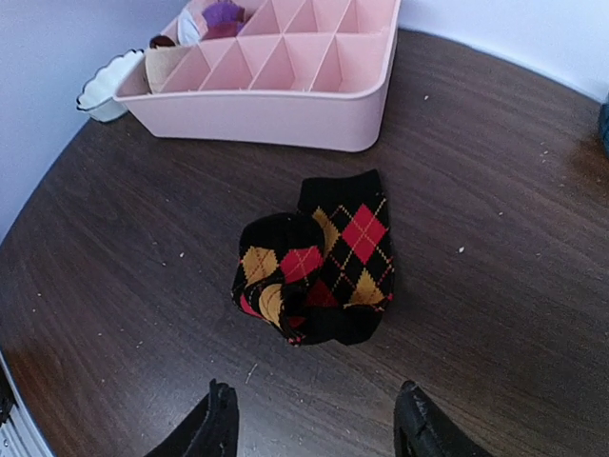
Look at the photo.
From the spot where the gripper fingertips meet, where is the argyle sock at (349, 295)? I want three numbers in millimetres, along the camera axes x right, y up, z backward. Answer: 29, 2, -151
